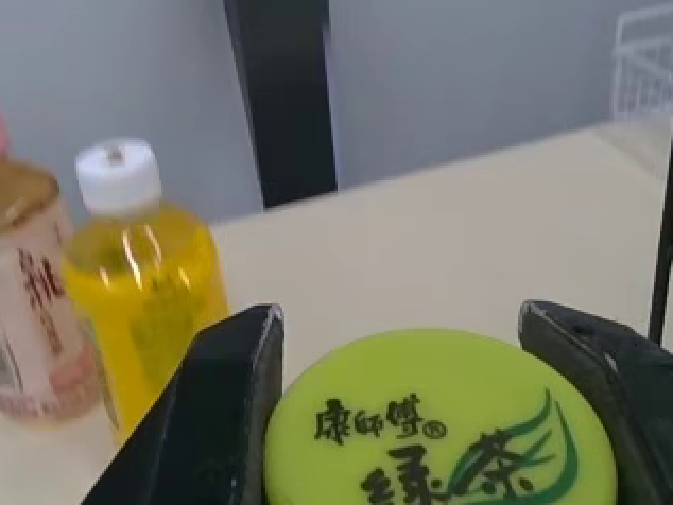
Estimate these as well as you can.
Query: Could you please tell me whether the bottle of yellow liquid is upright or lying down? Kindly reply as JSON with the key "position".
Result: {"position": "upright"}
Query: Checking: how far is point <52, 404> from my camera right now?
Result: 400 millimeters.
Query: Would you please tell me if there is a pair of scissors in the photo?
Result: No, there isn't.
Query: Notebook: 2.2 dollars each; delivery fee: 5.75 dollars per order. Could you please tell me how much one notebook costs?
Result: 2.2 dollars
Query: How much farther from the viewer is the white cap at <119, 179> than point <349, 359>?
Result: 215 millimeters.
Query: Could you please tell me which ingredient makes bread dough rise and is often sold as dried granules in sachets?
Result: Yeast
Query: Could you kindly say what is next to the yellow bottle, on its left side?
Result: A bottle with a pale pinkish label
